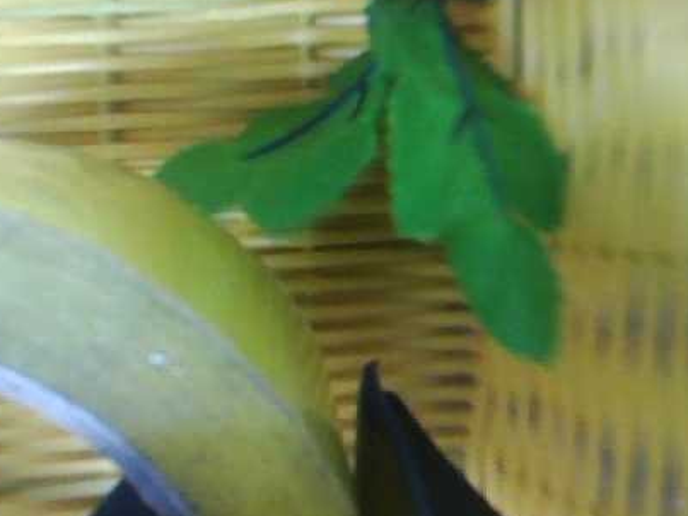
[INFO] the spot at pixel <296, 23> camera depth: 164 mm
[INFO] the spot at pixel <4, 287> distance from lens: 73 mm
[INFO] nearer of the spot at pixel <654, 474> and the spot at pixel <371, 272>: the spot at pixel <654, 474>
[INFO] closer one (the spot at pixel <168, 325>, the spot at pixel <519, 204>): the spot at pixel <168, 325>
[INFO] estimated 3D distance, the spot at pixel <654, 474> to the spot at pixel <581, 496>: 18 mm
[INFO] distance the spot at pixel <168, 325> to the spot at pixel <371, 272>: 98 mm
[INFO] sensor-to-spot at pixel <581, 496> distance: 154 mm
